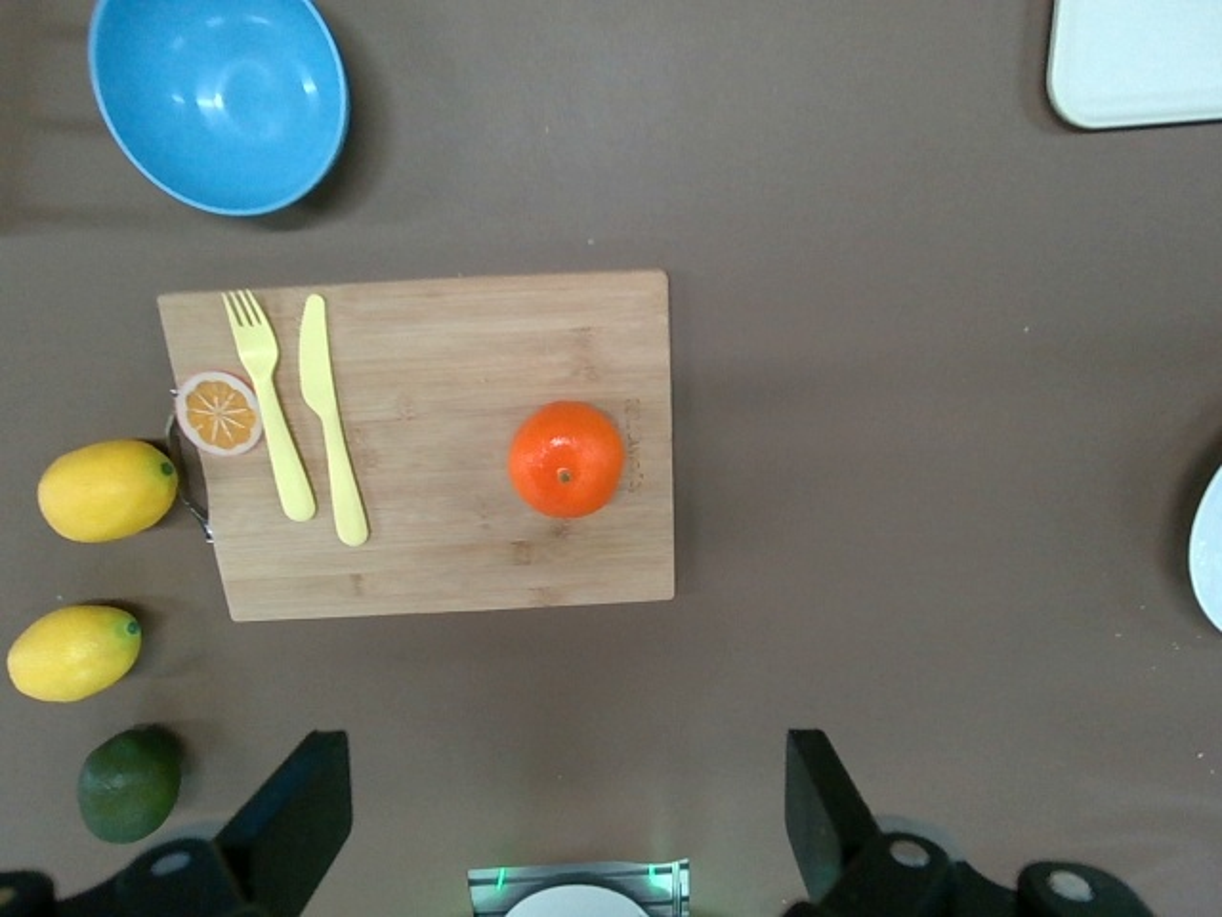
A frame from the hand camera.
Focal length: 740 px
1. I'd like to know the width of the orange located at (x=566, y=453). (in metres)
approx. 0.072 metres
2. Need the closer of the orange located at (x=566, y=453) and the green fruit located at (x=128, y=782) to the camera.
the orange
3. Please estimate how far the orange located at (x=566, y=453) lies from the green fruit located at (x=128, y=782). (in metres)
approx. 0.414 metres
